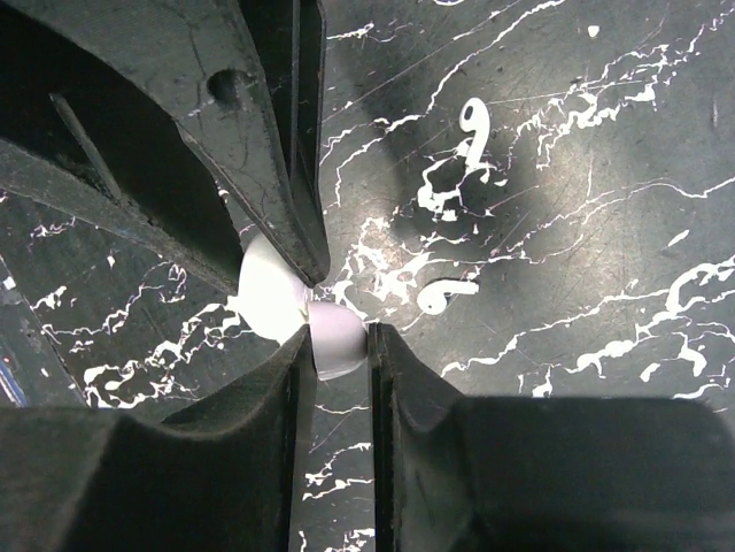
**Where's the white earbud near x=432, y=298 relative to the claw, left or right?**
right

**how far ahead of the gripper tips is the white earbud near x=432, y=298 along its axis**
roughly 0.067 m

